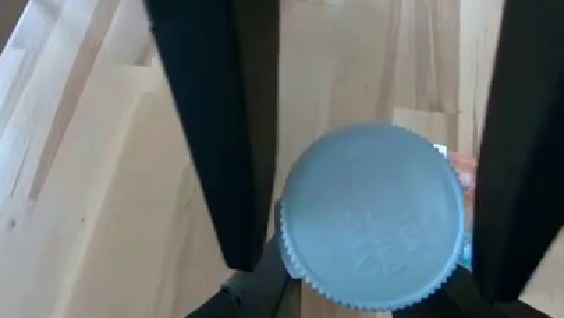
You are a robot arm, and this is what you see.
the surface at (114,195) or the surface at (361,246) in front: the surface at (361,246)
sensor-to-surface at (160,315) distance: 0.259 m
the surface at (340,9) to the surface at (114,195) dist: 0.211 m
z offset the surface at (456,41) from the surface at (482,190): 0.259 m
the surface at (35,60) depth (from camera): 0.348 m
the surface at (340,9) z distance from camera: 0.345 m
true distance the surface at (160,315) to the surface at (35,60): 0.217 m
